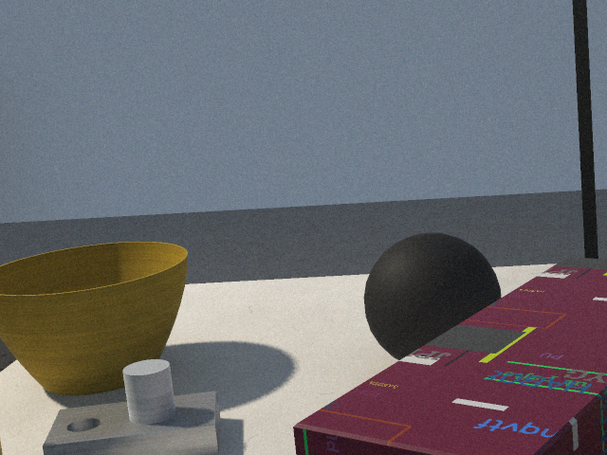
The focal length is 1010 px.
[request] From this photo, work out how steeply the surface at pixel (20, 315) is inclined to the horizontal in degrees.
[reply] about 76°
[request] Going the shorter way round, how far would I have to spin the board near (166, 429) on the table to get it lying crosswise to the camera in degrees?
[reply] about 4°
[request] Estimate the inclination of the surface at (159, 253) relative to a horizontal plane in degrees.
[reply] about 81°
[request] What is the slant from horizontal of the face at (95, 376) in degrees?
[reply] about 60°
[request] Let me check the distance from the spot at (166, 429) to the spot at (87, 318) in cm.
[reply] about 8.7 cm
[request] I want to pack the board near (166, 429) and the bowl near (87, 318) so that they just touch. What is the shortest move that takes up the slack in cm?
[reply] about 4.0 cm
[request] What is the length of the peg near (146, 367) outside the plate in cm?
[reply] about 2.2 cm
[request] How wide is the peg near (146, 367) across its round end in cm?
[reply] about 2.0 cm
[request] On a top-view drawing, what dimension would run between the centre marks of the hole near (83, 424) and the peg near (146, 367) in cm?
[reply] about 3.0 cm
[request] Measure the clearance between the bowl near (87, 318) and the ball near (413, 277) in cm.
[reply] about 9.5 cm
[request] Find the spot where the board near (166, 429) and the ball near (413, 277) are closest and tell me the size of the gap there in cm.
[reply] about 8.1 cm
